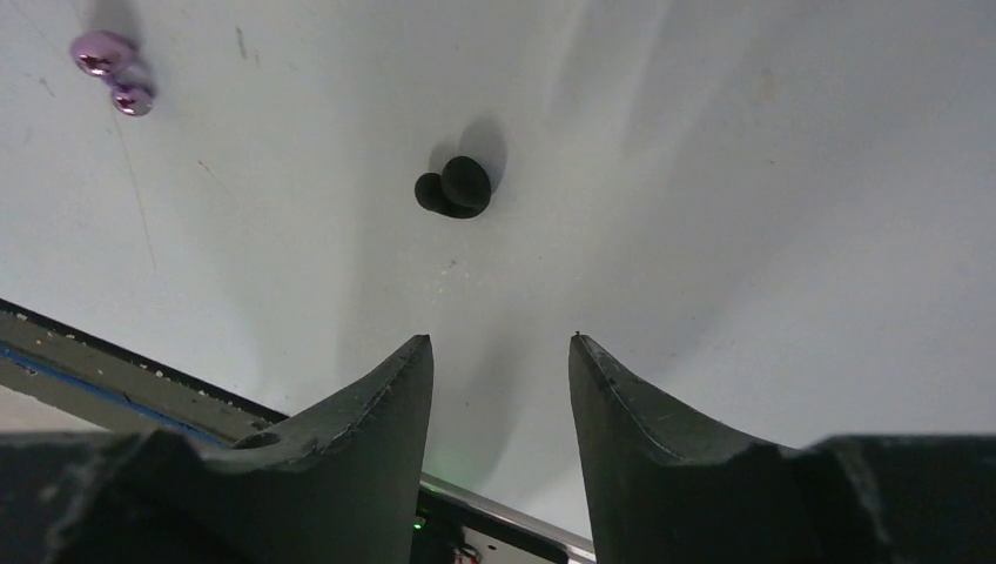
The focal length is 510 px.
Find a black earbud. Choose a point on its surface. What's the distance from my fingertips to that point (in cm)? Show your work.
Where the fingertips would meet: at (500, 342), depth ~ 14.9 cm
Black earbud: at (455, 190), depth ~ 16.7 cm
Forward = object depth - fingertip depth = 16.7 - 14.9 = 1.8 cm
Right of the fingertips ~ -1.5 cm
Down from the fingertips ~ -4.8 cm
Straight-line distance = sqrt(forward**2 + right**2 + down**2) = sqrt(1.8**2 + (-1.5)**2 + (-4.8)**2) = 5.3 cm
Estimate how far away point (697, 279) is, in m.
0.177
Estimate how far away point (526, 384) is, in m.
0.238
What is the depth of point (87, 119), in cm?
21.0
